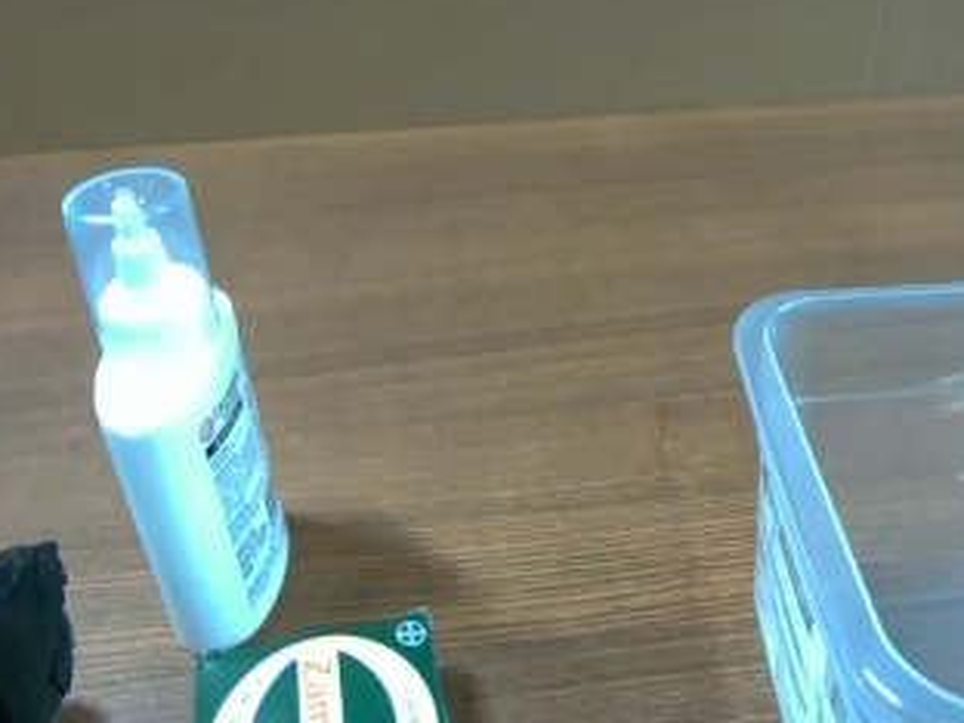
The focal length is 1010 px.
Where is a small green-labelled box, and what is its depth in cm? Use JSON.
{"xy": [319, 718], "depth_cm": 24.1}
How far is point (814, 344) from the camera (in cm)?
26.5
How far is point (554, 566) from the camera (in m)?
0.317
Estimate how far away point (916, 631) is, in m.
0.293
